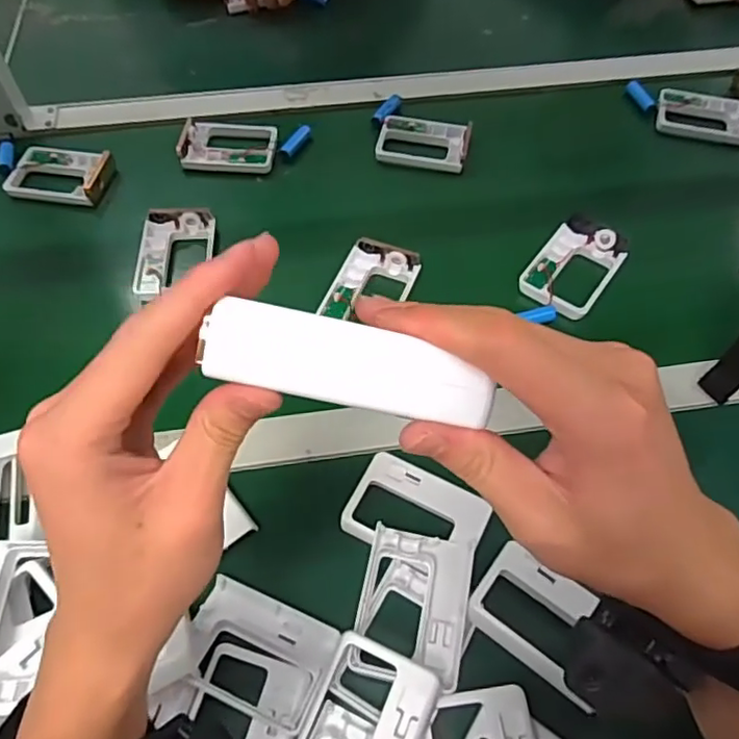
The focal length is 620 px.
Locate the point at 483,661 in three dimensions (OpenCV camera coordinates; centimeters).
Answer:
(7.2, 18.4, 38.9)

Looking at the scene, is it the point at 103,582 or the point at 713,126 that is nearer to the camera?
the point at 103,582

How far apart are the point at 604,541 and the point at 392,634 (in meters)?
0.24

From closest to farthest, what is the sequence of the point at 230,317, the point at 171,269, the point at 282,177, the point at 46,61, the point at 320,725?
1. the point at 230,317
2. the point at 320,725
3. the point at 171,269
4. the point at 282,177
5. the point at 46,61

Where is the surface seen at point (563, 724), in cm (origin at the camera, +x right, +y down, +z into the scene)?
(11.6, 21.2, 36.7)

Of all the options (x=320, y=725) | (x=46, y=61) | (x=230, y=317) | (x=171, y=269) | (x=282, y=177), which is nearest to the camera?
(x=230, y=317)

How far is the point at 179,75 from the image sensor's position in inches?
31.38

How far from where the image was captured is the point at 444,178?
2.201 ft

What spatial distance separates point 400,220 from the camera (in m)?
0.67

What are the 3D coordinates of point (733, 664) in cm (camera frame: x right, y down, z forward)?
(13.9, 11.3, 23.6)

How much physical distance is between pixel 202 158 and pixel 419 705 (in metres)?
0.57

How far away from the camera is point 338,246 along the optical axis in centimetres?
64.1

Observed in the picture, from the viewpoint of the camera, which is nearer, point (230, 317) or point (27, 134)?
point (230, 317)

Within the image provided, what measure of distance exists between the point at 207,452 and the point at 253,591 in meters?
0.25

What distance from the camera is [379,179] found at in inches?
26.50

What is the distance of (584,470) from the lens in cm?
18.6

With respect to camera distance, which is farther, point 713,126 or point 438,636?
point 713,126

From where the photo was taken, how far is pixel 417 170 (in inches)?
26.57

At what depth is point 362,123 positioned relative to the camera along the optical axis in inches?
27.70

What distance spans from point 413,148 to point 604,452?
0.57 metres

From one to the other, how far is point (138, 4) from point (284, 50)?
25.1 centimetres

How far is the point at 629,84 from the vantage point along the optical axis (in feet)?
2.48

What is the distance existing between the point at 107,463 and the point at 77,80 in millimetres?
798
